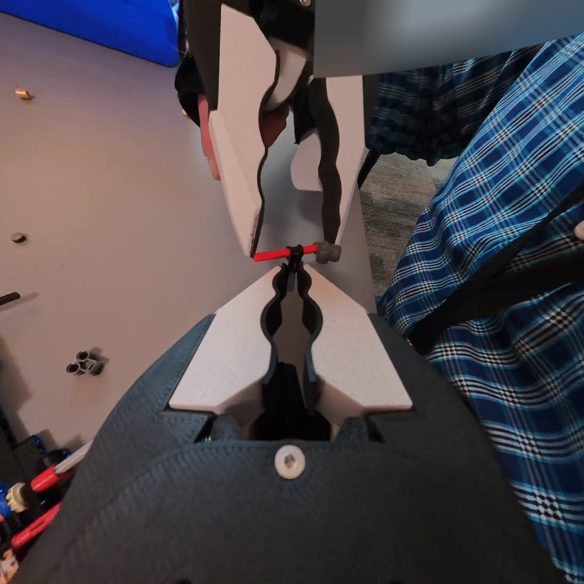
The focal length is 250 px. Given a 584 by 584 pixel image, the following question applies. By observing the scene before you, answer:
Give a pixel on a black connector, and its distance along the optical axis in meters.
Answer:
[295,251], 0.141 meters

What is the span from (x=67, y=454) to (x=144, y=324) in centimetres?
8.0

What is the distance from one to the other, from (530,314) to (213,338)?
0.143 meters

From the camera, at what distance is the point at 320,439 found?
0.167 m

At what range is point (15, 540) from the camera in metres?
0.099

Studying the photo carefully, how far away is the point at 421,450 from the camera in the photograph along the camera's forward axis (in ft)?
0.179

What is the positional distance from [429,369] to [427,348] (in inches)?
4.05

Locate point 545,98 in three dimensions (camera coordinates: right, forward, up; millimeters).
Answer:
(154, 148, 117)

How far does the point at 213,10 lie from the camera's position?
0.099 meters

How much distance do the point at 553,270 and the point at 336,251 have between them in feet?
0.330

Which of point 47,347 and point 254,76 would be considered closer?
point 254,76

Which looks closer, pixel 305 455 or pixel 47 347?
pixel 305 455

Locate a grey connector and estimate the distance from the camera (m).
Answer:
(328, 252), 0.145 m

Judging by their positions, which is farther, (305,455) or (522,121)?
(522,121)

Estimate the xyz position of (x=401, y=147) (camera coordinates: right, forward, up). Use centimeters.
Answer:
(13.7, 30.6, 18.0)

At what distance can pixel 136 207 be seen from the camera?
0.712 ft

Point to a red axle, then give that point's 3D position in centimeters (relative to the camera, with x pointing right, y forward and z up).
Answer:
[272, 255], at (-1.1, 13.5, 2.0)

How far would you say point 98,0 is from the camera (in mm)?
269

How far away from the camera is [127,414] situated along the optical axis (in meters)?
0.061

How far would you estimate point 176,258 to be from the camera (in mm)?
205
